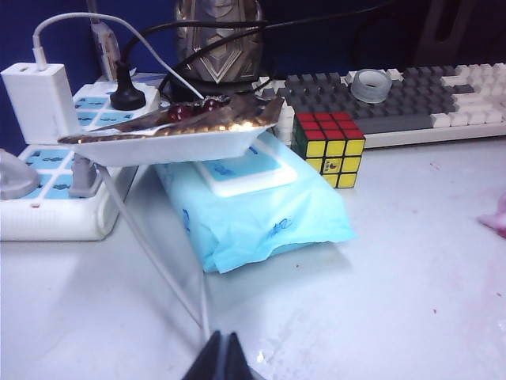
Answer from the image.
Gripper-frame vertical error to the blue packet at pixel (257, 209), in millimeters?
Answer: Shift 53 millimeters down.
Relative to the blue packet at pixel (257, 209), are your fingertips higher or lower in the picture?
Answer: In the picture, the fingertips appear lower than the blue packet at pixel (257, 209).
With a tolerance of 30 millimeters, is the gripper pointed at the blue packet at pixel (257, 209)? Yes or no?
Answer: No
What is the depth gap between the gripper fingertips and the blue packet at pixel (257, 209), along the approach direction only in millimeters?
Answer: About 148 millimeters along the axis.
